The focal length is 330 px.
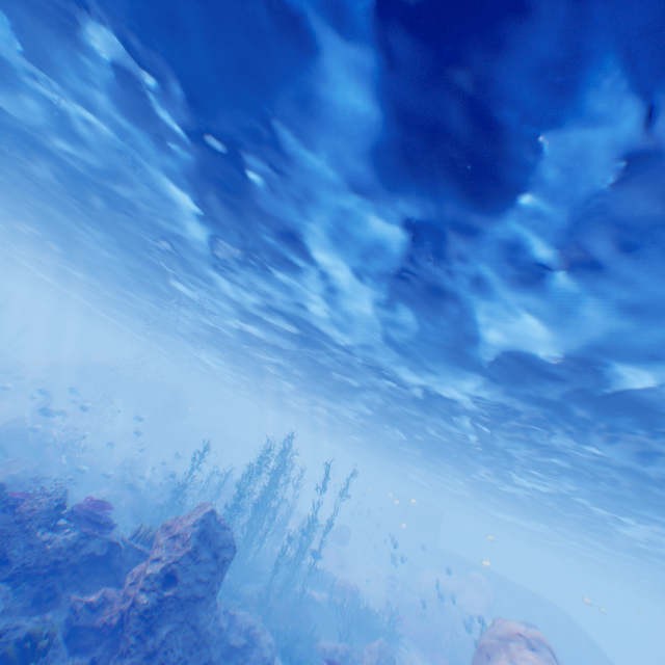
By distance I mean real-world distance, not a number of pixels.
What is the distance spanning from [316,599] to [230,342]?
17951 mm

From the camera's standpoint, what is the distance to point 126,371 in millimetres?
41188

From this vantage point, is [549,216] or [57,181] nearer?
[549,216]

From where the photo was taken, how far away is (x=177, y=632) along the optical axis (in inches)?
309

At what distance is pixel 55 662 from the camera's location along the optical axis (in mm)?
7039

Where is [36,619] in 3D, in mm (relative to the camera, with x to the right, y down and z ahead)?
(-6651, 6464, 7480)

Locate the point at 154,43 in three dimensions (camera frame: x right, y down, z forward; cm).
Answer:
(-374, -607, 697)

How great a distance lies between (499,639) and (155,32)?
1732 cm

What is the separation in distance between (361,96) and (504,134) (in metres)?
2.62

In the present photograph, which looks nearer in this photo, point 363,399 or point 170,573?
point 170,573

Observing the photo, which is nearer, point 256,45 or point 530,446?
point 256,45

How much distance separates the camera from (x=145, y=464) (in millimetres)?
30438

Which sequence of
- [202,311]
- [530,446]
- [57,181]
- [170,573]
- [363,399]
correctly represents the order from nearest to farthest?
[170,573]
[57,181]
[530,446]
[202,311]
[363,399]

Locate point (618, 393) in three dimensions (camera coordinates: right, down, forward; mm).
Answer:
(8872, 1884, 10305)

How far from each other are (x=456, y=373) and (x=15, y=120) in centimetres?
1901

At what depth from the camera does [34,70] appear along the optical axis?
922 centimetres

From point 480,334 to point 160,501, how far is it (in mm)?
23489

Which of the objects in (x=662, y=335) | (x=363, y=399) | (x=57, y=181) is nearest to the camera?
(x=662, y=335)

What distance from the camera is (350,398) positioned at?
24.5 meters

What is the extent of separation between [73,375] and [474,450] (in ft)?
137

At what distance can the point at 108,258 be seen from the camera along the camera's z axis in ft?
68.3

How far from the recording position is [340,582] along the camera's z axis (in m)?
22.4

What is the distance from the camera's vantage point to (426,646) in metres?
22.8
